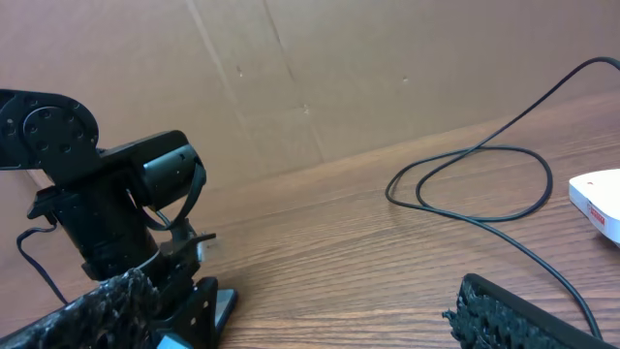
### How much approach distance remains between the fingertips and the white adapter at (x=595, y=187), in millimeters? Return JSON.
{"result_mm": 194}

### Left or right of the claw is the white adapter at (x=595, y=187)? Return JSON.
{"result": "right"}

